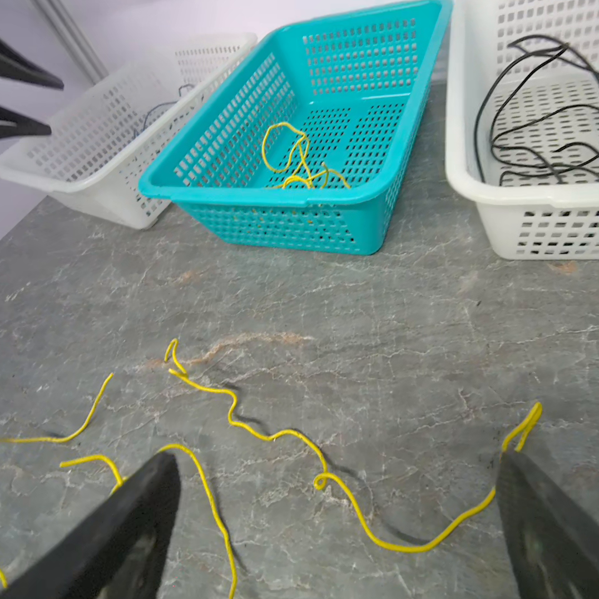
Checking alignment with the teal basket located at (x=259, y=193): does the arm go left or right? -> Left
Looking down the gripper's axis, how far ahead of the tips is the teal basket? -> Roughly 231 millimetres
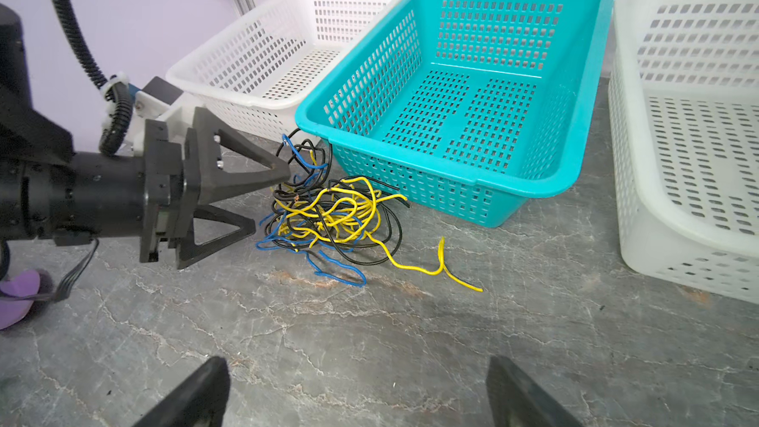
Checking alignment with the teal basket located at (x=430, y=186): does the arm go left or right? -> Right
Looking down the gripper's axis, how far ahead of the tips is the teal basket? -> Roughly 200 millimetres
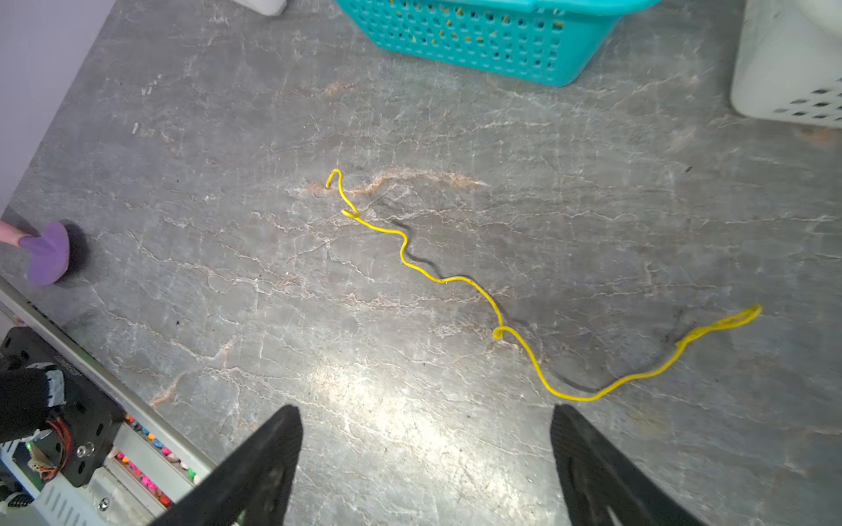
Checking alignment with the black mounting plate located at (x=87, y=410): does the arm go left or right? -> Left
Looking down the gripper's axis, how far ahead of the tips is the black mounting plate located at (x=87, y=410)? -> Roughly 135 millimetres
